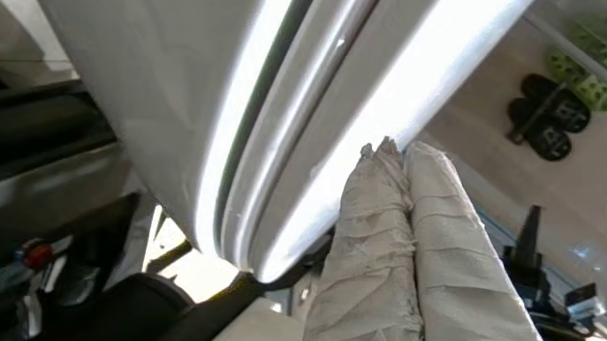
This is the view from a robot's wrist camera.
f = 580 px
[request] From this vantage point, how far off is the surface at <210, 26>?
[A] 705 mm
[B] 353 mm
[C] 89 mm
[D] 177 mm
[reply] D
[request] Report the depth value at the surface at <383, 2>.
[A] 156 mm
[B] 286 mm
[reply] A
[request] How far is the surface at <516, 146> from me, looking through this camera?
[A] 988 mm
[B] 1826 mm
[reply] B
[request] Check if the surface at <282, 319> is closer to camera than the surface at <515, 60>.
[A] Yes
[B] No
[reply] A
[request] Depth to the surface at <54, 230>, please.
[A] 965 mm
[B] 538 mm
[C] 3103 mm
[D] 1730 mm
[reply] B
